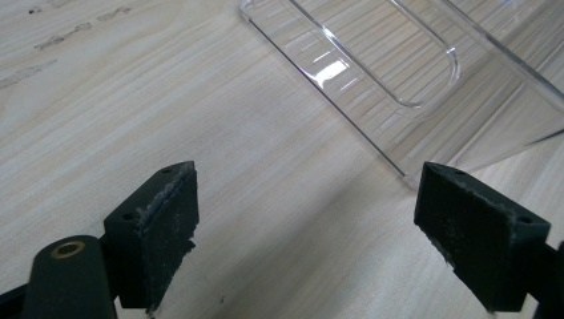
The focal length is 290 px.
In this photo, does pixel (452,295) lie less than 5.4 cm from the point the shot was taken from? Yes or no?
No.
